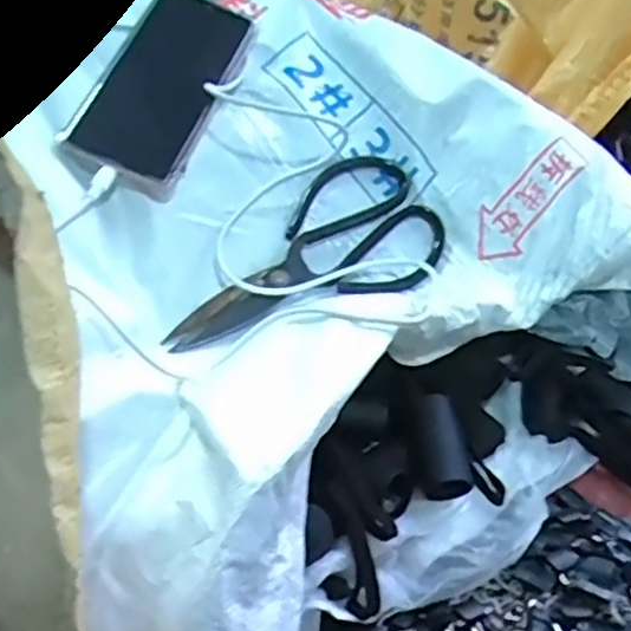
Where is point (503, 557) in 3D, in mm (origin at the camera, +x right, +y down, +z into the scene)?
(108, 139, 426)

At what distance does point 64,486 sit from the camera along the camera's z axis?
0.879 ft

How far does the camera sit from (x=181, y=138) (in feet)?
1.644

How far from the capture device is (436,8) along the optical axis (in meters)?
0.670

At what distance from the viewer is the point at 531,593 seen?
41.4cm

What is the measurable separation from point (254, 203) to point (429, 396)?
175mm

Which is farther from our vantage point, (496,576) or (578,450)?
(578,450)

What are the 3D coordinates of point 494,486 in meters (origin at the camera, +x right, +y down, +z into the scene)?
(0.113, 0.108, 0.469)

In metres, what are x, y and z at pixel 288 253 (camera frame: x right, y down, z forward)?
(-0.018, -0.042, 0.505)

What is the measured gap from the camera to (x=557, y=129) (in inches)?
20.78

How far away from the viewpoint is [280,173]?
0.521 meters

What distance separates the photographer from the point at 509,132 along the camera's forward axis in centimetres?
53.3

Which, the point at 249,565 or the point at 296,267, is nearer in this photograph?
the point at 249,565

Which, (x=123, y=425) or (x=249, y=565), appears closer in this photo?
(x=249, y=565)

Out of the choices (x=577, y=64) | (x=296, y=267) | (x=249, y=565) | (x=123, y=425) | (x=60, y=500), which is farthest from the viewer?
(x=577, y=64)

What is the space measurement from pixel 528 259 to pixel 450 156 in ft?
0.310

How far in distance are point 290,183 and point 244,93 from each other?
69mm

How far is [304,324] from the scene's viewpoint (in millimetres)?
407

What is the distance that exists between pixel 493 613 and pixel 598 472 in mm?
141

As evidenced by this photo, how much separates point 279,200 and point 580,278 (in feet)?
0.674

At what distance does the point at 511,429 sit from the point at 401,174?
0.194 meters

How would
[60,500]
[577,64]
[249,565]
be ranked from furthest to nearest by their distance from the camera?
[577,64]
[249,565]
[60,500]

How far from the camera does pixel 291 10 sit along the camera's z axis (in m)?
0.567
